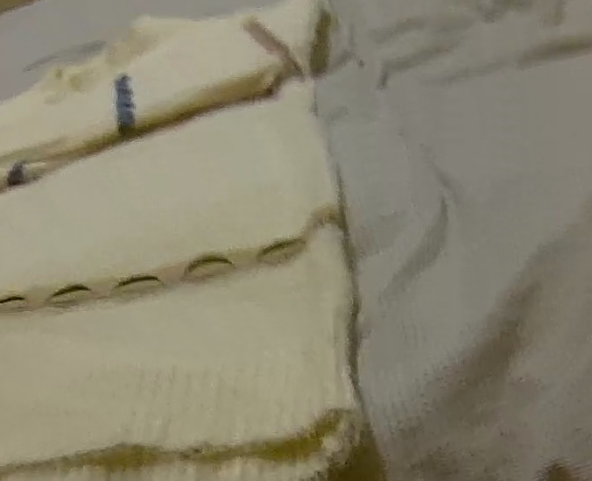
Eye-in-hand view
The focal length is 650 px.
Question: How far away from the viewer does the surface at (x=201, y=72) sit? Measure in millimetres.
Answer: 533 millimetres

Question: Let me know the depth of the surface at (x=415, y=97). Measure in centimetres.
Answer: 40.3 centimetres

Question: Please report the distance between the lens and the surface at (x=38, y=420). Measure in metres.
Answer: 0.252 metres

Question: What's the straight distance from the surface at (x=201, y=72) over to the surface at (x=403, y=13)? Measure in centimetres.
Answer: 16.9 centimetres

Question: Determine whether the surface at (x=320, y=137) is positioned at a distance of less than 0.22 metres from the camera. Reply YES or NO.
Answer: NO

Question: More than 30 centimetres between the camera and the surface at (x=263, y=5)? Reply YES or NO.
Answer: YES

